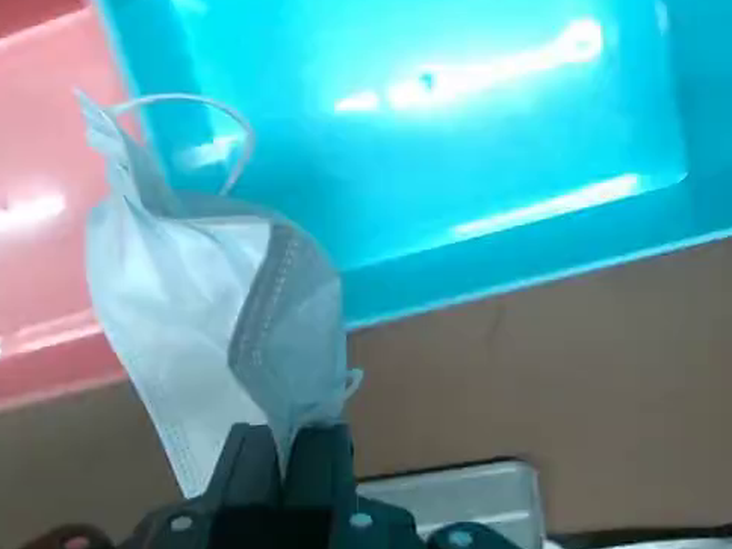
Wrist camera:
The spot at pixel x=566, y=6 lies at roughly 0.38 m from the camera.
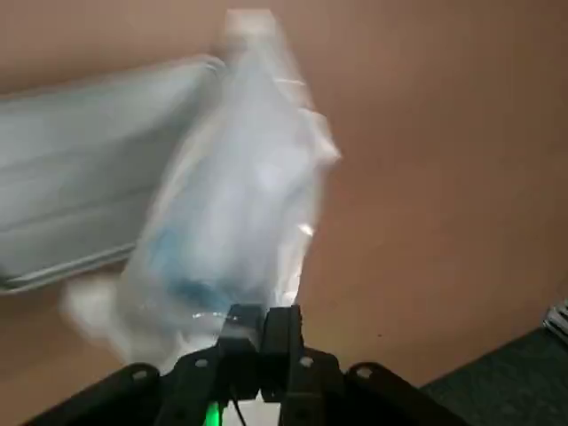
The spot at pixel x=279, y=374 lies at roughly 0.11 m from the camera.
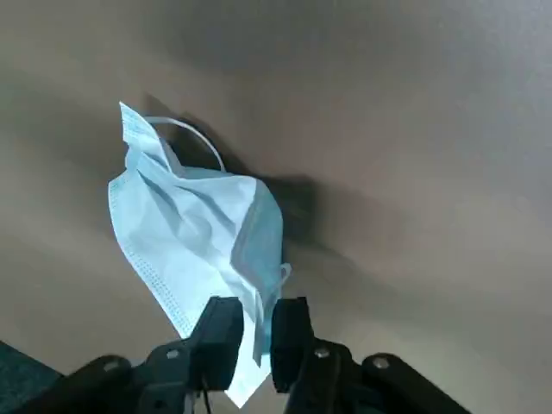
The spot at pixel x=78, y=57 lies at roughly 0.19 m from the camera.
